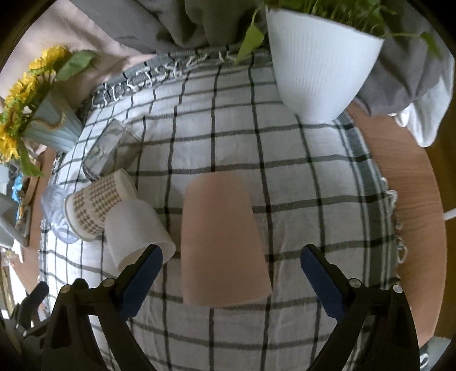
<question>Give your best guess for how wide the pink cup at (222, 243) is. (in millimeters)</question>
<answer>about 64 mm</answer>
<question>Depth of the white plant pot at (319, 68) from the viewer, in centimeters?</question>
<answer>about 12.7 cm</answer>
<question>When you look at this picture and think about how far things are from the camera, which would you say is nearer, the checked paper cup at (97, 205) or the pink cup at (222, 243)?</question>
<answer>the pink cup</answer>
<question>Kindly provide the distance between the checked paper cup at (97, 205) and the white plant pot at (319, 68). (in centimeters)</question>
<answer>about 28.5 cm</answer>
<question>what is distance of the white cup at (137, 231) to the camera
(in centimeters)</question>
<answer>about 13.8 cm</answer>
